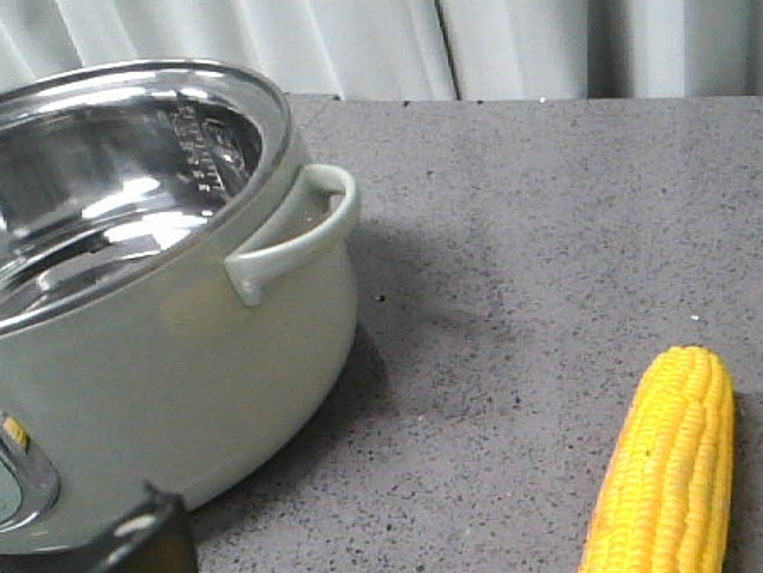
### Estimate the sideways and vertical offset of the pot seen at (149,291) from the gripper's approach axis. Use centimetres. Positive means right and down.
(-12.4, 2.9)

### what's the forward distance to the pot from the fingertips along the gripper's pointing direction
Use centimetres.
19.6

